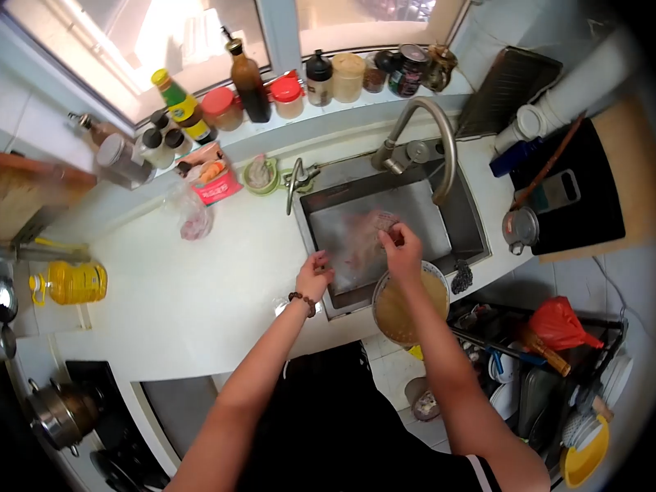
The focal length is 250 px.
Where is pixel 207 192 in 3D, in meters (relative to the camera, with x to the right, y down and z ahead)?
(-0.337, -0.150, 0.642)

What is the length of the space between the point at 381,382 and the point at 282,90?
64.57 inches

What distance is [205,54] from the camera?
39.63 inches

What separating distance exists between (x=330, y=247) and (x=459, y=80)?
78.6 centimetres

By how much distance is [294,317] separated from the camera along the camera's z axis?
0.452m

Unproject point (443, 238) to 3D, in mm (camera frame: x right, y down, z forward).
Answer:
(467, -27, 945)

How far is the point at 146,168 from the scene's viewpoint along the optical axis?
20.21 inches

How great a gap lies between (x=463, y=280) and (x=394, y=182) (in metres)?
0.408

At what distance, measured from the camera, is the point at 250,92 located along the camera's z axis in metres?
0.460

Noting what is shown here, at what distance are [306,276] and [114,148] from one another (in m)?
0.543

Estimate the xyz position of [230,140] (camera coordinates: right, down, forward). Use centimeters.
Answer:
(-25.0, -27.6, 57.9)

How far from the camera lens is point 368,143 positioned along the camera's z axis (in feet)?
2.459

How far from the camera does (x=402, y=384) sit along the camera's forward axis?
1.423m

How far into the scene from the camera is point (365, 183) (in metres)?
0.788

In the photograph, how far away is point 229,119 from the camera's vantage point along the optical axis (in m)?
0.534

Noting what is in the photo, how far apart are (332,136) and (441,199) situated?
413 millimetres

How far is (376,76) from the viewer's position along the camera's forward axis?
1.772 feet

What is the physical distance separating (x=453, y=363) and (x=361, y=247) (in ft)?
1.062
